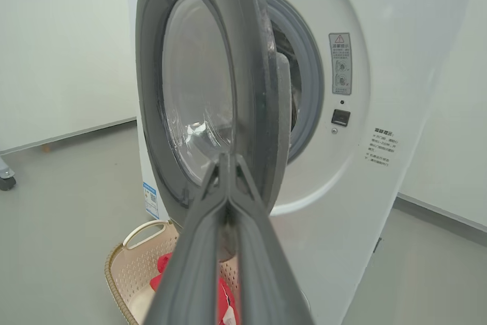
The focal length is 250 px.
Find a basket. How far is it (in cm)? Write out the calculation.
Pixel: (131, 269)
Opposite edges: (118, 306), (154, 220)
Size in the image = sqrt((154 - 118)^2 + (306 - 220)^2) = 93 px
True size: about 19.1 cm
Distance = focal length * true size / size in the image = 250 * 19.1 / 93 = 51.3 cm
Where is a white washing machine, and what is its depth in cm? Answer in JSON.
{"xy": [356, 12], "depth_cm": 28.7}
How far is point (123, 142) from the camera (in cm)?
134.9
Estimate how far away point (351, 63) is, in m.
0.319
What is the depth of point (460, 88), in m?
0.667
